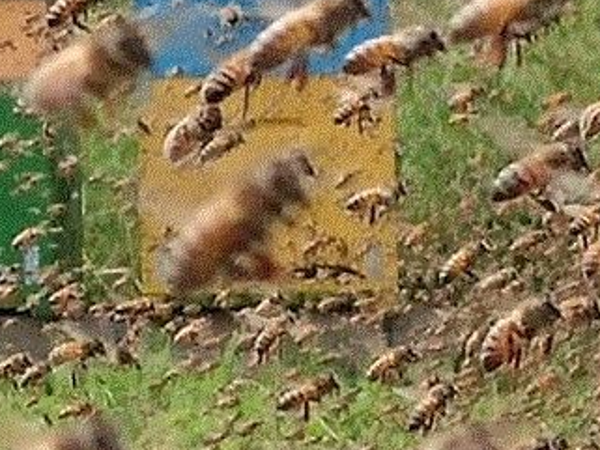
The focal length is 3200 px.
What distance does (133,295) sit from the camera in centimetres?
867

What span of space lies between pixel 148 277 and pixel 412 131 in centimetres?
156

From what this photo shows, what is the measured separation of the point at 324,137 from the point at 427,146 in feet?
3.96

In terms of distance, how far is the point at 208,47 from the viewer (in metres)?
7.65

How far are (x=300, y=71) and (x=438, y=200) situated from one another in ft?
20.2

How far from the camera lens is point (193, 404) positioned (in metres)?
7.38

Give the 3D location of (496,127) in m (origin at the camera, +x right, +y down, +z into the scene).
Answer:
(0.54, -0.27, 9.08)

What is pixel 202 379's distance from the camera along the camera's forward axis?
7810 mm

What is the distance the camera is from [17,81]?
25.7 ft

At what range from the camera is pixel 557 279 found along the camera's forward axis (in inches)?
268

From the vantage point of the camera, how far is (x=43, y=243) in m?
8.40

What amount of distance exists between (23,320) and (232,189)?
5.88 m

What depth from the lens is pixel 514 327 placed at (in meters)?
3.50

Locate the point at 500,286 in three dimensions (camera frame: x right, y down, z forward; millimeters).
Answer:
(304, 95, 4955)

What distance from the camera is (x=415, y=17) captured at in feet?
34.9

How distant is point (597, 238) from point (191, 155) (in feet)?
1.99

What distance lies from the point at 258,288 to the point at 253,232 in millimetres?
5891

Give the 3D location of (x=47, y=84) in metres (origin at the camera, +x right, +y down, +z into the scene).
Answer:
(-0.21, -0.12, 2.62)
